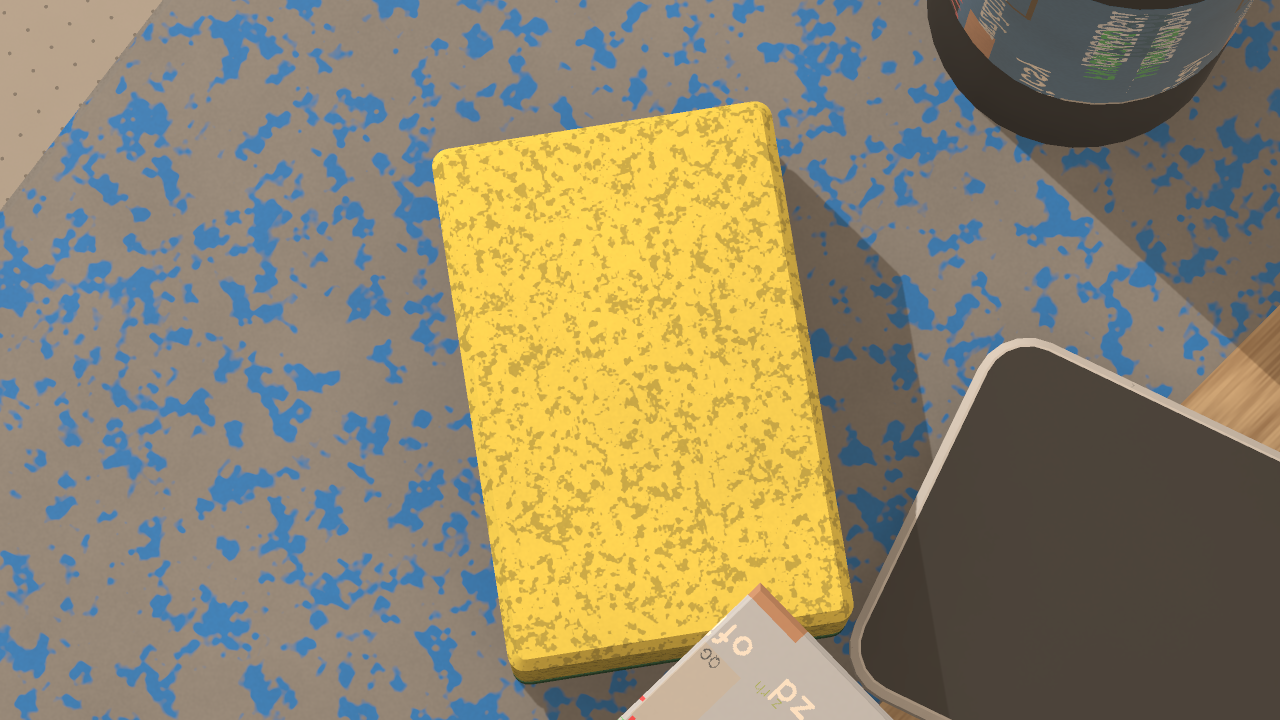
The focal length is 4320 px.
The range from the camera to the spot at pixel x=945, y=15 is 828 millimetres.
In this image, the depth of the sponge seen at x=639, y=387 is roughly 811 millimetres.
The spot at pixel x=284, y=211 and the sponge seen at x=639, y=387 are 87 millimetres apart.
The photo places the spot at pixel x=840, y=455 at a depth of 843 millimetres.
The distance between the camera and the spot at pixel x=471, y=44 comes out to 855 millimetres.
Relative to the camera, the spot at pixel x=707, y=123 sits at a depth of 819 millimetres.
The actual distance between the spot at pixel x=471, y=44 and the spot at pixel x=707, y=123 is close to 62 millimetres.
